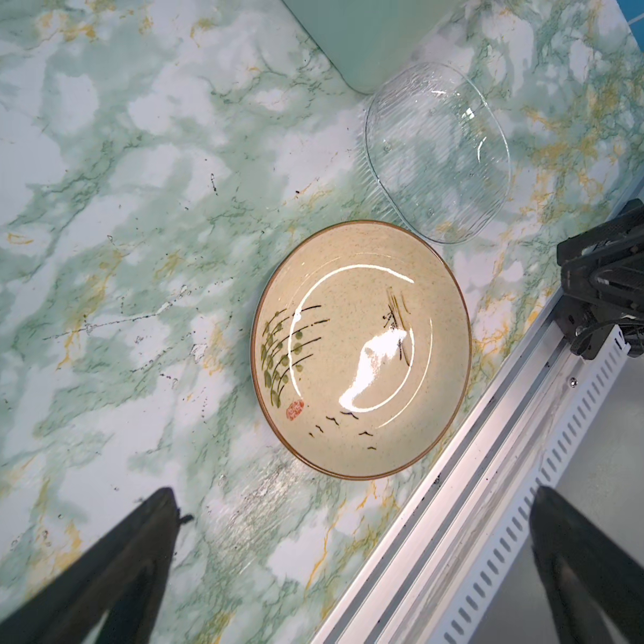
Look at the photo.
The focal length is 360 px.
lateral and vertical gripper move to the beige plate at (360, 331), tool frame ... 0.01m right and 0.07m down
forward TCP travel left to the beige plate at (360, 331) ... 0.19m
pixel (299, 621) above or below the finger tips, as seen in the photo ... below
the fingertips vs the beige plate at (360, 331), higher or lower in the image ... lower
